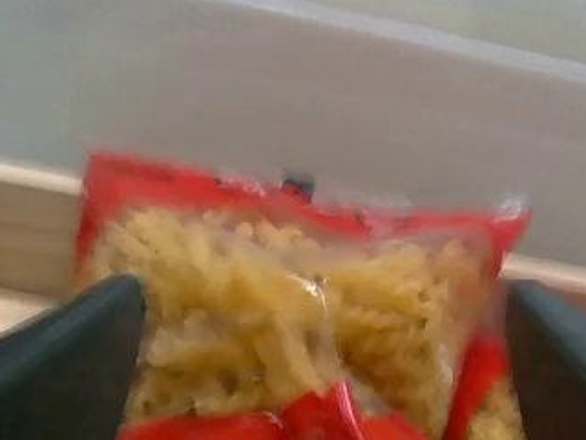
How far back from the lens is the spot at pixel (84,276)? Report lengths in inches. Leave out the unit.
9.3
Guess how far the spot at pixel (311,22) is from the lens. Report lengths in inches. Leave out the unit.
13.8
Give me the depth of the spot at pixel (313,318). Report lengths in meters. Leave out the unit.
0.205
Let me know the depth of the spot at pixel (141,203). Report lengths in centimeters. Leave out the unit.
24.2
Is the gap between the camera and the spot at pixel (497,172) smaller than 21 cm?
No.
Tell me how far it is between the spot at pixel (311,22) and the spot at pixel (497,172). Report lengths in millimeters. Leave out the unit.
126
